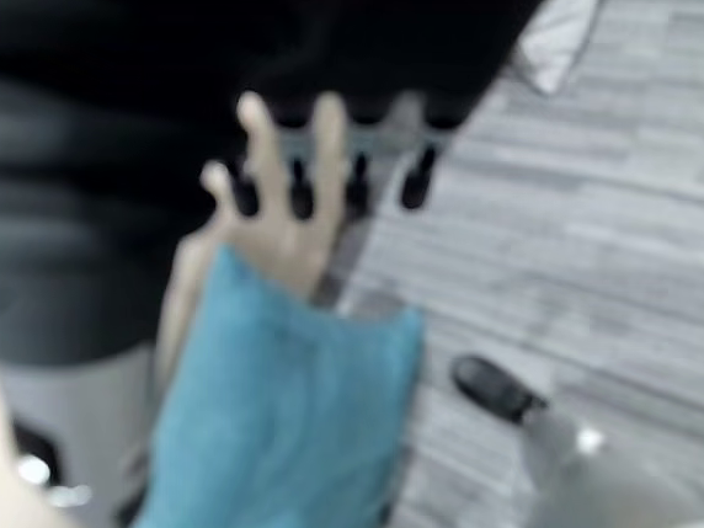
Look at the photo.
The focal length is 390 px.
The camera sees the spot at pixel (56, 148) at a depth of 6 cm.
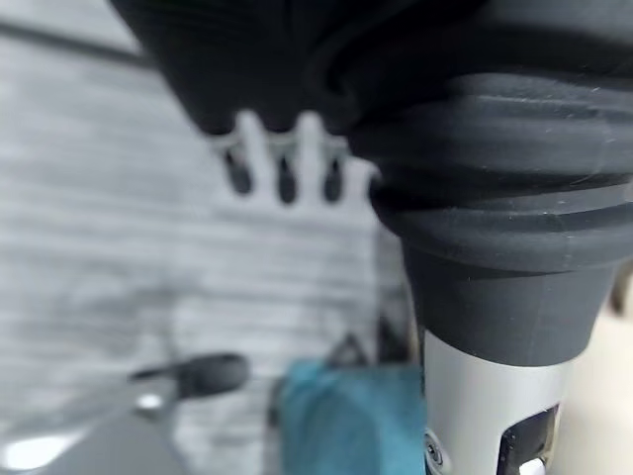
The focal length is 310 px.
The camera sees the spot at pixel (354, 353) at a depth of 56 cm.
